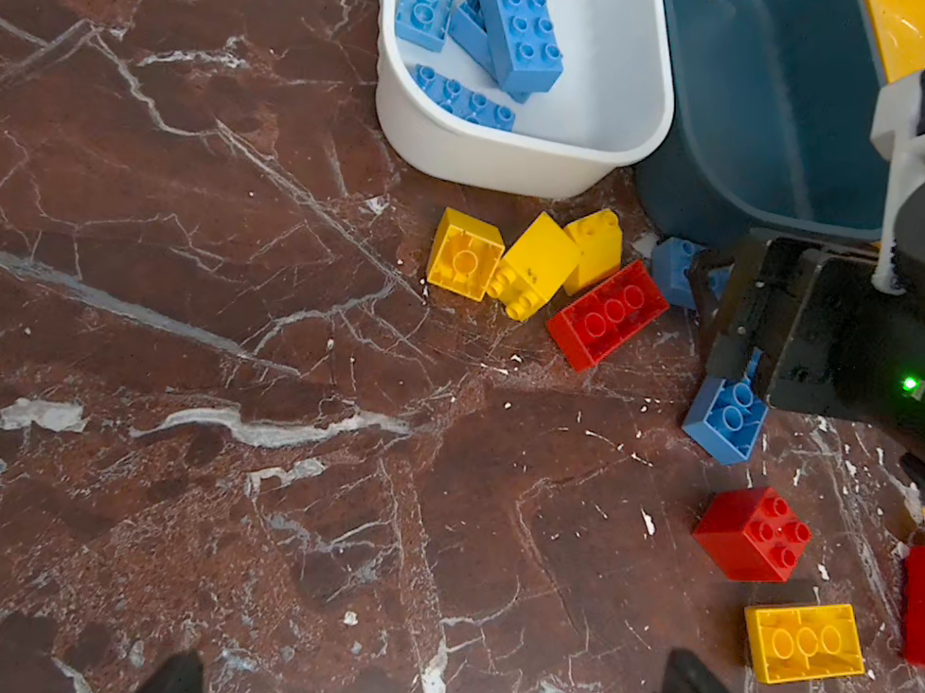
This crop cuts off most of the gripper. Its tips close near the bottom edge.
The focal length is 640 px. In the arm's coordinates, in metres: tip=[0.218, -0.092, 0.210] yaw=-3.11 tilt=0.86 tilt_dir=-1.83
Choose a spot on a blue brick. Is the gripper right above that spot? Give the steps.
Blue brick: pixel (513, 5)
Spot straight below the gripper: (284, 614)
Gap right in the image ~ 0.097 m
Gap up in the image ~ 0.291 m
Image right, in the arm's axes = (cos(yaw), sin(yaw)) = (cos(-3.11), sin(-3.11)) = (-1.000, -0.032)
Image up, in the arm's axes = (-sin(yaw), cos(yaw)) = (0.032, -1.000)
Move = gap right * image right + gap up * image up = 0.097 * (-1.000, -0.032) + 0.291 * (0.032, -1.000) = (-0.088, -0.294) m
New position = tip + move = (0.218, -0.092) + (-0.088, -0.294) = (0.130, -0.386) m
Length of the move = sqrt((-0.088)**2 + (-0.294)**2) = 0.307 m
Lined up (within 0.02 m)? 0.307 >= 0.02, so no
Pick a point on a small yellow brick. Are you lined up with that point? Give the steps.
Small yellow brick: pixel (595, 229)
Spot straight below the gripper: (284, 614)
Gap right in the image ~ 0.152 m
Gap up in the image ~ 0.181 m
Image right, in the arm's axes = (cos(yaw), sin(yaw)) = (cos(-3.11), sin(-3.11)) = (-1.000, -0.032)
Image up, in the arm's axes = (-sin(yaw), cos(yaw)) = (0.032, -1.000)
Move = gap right * image right + gap up * image up = 0.152 * (-1.000, -0.032) + 0.181 * (0.032, -1.000) = (-0.146, -0.186) m
New position = tip + move = (0.218, -0.092) + (-0.146, -0.186) = (0.072, -0.278) m
Length of the move = sqrt((-0.146)**2 + (-0.186)**2) = 0.236 m
Lined up (within 0.02 m)? 0.236 >= 0.02, so no
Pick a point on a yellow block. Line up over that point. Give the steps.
Yellow block: pixel (804, 640)
Spot straight below the gripper: (284, 614)
Gap right in the image ~ 0.267 m
Gap up in the image ~ -0.017 m
Image right, in the arm's axes = (cos(yaw), sin(yaw)) = (cos(-3.11), sin(-3.11)) = (-1.000, -0.032)
Image up, in the arm's axes = (-sin(yaw), cos(yaw)) = (0.032, -1.000)
Move = gap right * image right + gap up * image up = 0.267 * (-1.000, -0.032) + (-0.017) * (0.032, -1.000) = (-0.268, 0.008) m
New position = tip + move = (0.218, -0.092) + (-0.268, 0.008) = (-0.050, -0.084) m
Length of the move = sqrt((-0.268)**2 + 0.008**2) = 0.268 m
Already lined up (within 0.02 m)? 0.268 >= 0.02, so no
